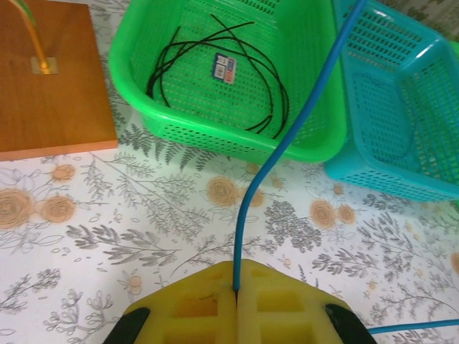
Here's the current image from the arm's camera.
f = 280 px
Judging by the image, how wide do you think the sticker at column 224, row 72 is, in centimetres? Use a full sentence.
In reality, the sticker at column 224, row 72 is 3.4 cm wide.
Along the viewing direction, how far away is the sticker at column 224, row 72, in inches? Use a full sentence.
Seen from the camera, the sticker at column 224, row 72 lies at a depth of 16.6 in.
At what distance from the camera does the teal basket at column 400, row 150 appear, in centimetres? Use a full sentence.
Along the camera's viewing axis, the teal basket at column 400, row 150 is 50.1 cm out.
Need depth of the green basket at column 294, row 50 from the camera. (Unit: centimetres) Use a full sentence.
From where the picture was taken, the green basket at column 294, row 50 is about 46.7 cm away.
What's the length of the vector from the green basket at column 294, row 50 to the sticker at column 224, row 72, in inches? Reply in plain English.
Straight-line distance, the green basket at column 294, row 50 to the sticker at column 224, row 72: 5.4 in.
